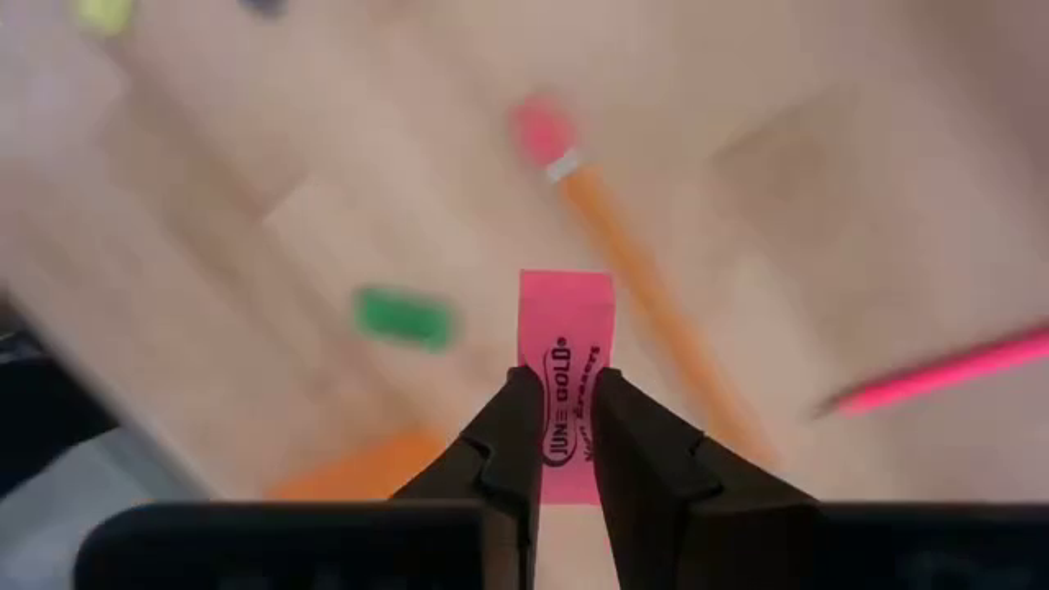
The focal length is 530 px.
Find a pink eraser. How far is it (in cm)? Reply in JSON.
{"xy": [566, 330], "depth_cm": 10.1}
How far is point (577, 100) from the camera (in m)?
0.18
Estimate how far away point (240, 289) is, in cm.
26.2
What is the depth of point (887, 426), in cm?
20.8
